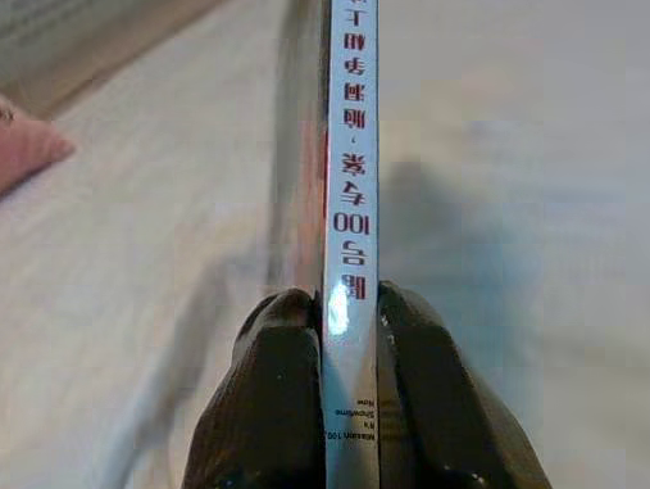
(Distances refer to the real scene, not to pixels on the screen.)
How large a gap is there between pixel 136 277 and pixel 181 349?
0.096 m

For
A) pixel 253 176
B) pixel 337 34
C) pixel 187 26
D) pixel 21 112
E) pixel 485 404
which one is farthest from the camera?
pixel 187 26

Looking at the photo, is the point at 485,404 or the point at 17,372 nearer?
the point at 485,404

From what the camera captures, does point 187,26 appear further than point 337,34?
Yes

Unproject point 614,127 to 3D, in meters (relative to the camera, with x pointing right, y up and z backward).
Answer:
(0.178, 0.072, -0.334)

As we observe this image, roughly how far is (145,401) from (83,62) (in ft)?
2.412

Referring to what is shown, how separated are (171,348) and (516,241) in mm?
195

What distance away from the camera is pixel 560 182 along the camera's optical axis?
0.304 meters

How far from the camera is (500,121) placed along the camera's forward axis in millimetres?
374

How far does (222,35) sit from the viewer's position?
0.814 m

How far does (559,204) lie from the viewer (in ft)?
0.952

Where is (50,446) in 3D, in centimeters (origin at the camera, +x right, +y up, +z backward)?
(-14.4, -10.6, -26.3)

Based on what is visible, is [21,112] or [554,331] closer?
[554,331]

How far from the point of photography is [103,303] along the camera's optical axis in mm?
345

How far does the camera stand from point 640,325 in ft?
0.725

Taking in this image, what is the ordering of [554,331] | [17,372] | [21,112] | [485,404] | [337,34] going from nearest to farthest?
[485,404]
[337,34]
[554,331]
[17,372]
[21,112]

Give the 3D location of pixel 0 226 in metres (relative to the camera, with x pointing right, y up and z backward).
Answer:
(-0.310, 0.017, -0.482)

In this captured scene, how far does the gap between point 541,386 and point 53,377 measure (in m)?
0.268

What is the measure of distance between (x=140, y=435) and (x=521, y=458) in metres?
0.226

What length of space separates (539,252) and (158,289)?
9.01 inches

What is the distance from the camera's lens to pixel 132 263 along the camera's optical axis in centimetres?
37.2

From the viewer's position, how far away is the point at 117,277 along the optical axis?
0.363 m

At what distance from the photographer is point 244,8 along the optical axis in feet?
2.955
